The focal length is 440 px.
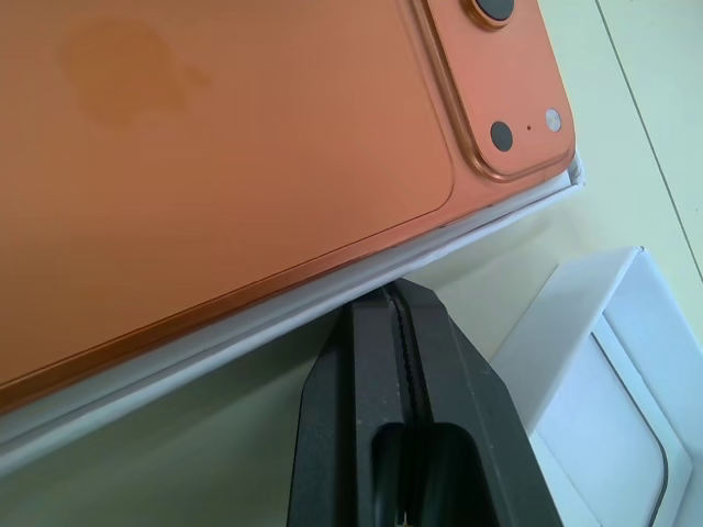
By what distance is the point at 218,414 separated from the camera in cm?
8.4

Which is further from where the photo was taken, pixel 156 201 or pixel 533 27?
pixel 533 27

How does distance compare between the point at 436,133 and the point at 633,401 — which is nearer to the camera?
the point at 436,133

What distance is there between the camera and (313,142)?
0.07 meters

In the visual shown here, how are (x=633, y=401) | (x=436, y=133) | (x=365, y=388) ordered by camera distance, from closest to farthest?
(x=365, y=388) < (x=436, y=133) < (x=633, y=401)

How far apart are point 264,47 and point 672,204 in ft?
0.67

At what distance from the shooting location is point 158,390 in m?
0.06

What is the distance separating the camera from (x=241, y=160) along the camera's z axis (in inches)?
2.75

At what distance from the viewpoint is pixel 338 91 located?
0.08 m

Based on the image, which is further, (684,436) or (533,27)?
(684,436)

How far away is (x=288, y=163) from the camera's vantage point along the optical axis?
73 mm

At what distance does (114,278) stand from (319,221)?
3.2 cm

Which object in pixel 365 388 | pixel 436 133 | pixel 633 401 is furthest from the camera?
pixel 633 401

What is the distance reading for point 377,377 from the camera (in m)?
0.06

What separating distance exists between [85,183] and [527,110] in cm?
9.3

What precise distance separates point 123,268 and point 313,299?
0.03 m

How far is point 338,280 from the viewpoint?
0.08 meters

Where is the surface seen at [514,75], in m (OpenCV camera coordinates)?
(0.039, -0.044, 0.100)

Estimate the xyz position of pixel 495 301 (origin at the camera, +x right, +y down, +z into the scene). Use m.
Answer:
(0.043, 0.011, 0.124)

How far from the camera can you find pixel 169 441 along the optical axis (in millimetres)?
79

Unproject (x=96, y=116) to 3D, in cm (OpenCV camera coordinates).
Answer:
(-3.7, -2.2, 6.3)

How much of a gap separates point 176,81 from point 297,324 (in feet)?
0.14

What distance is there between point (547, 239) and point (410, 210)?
0.08 meters
